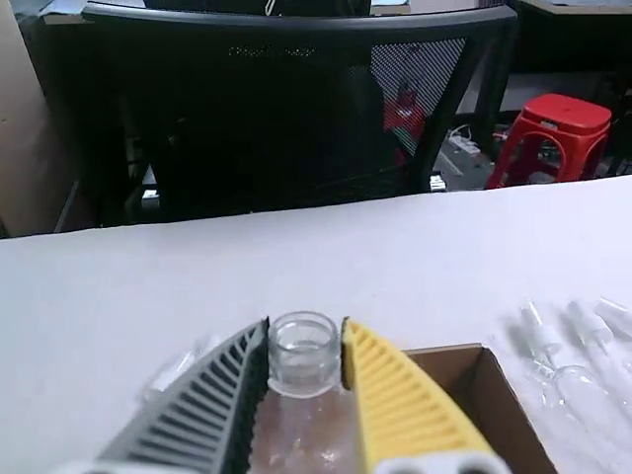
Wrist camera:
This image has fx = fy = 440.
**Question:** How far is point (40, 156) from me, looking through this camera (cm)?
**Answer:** 125cm.

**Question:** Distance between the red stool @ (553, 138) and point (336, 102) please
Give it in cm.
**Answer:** 130cm.

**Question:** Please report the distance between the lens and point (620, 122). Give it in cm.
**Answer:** 191cm.

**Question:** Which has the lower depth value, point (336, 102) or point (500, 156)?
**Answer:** Point (336, 102).

